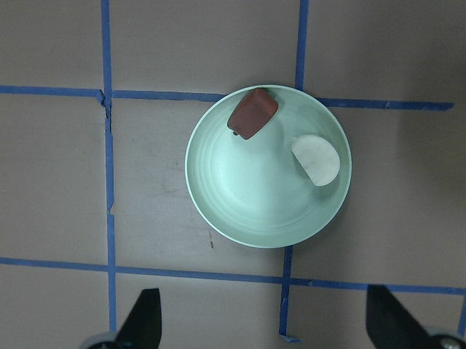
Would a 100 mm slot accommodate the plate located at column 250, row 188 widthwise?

no

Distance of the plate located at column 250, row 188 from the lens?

43.3 cm

